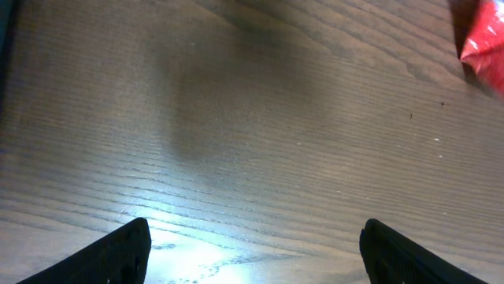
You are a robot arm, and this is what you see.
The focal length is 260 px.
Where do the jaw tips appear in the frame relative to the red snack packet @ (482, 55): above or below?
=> below
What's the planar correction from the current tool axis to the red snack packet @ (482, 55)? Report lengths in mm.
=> right by 234 mm / up by 38 mm
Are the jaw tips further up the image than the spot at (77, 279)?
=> yes
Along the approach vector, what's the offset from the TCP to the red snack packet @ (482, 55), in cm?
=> 20.1 cm
